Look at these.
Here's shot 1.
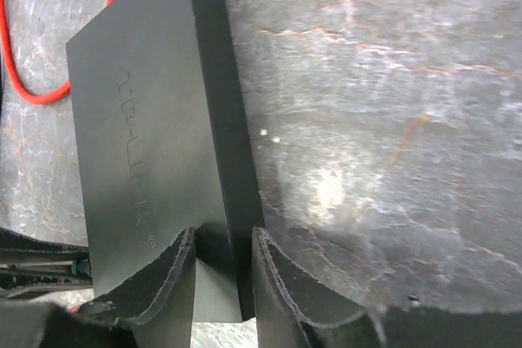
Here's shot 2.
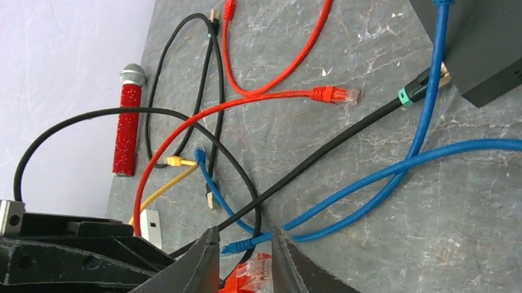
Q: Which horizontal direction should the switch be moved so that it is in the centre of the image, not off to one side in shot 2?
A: left
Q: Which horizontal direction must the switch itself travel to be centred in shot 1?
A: right
